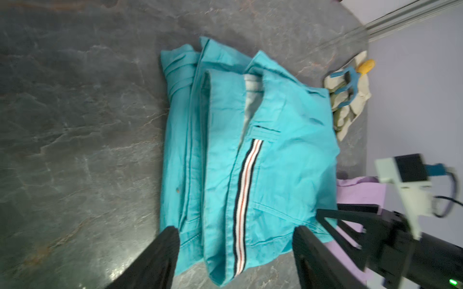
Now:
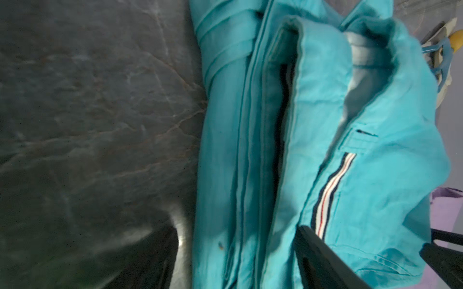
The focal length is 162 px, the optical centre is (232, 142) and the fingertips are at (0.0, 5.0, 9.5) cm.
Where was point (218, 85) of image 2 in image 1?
[174, 100]
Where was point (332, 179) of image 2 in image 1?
[249, 155]
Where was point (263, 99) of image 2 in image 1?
[200, 107]
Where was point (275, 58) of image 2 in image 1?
[205, 87]
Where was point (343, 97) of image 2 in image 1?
[244, 107]
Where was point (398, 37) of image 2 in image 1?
[265, 78]
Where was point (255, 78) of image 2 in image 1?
[195, 96]
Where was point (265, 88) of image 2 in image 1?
[201, 101]
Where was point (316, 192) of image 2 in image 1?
[238, 163]
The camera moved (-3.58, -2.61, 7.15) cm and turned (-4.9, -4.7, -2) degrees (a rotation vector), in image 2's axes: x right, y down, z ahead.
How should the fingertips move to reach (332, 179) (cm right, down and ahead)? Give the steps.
Match in image 1: (249, 155)
Lens distortion: small
Corrected for the turn = (249, 155) rotated by (4.9, 4.7, 2) degrees = (262, 142)
Shift in x = 262 - 332 = -70 px
Pixels from centre = 262 - 232 = 30 px
Depth = (focal length × move right - pixels from centre × move ahead) / shift = (162 × (-3.58) - 30 × 7.15) / (-70) = (-579.96 - 214.5) / (-70) = -794.46 / (-70) = 11.3 cm
Right of the camera ≈ 6.9 cm
Down from the camera ≈ 2.4 cm
From the fingertips = (right, down, depth) - fingertips = (6.9, 2.4, 11.3) - (0.0, 5.0, 9.5) = (6.9, -2.6, 1.8) cm
Would the fingertips close on that exact spot? no
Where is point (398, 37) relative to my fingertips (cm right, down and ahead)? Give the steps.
Match in image 1: (265, 78)
Lens distortion: small
Corrected for the turn = (265, 78) rotated by (4.9, 4.7, 2) degrees = (283, 61)
Shift in x = 283 - 398 = -115 px
Pixels from centre = 283 - 232 = 51 px
Depth = (focal length × move right - pixels from centre × move ahead) / shift = (162 × (-3.58) - 51 × 7.15) / (-115) = (-579.96 - 364.65) / (-115) = -944.61 / (-115) = 8.2 cm
Right of the camera ≈ 8.4 cm
Down from the camera ≈ -5.0 cm
From the fingertips = (right, down, depth) - fingertips = (8.4, -5.0, 8.2) - (0.0, 5.0, 9.5) = (8.4, -10.0, -1.3) cm
Would the fingertips close on that exact spot? no
